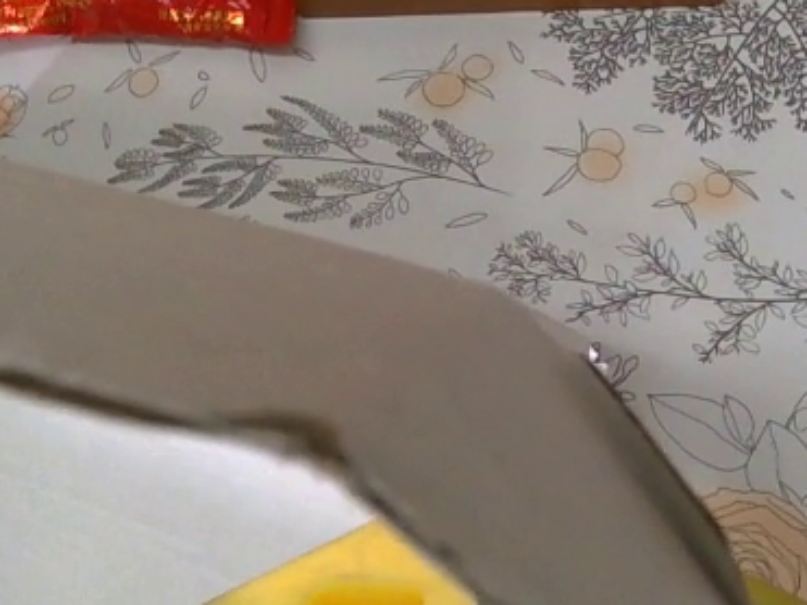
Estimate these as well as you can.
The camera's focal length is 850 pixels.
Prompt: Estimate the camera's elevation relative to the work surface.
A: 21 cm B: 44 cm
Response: A

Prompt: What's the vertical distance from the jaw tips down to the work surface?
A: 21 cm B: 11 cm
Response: B

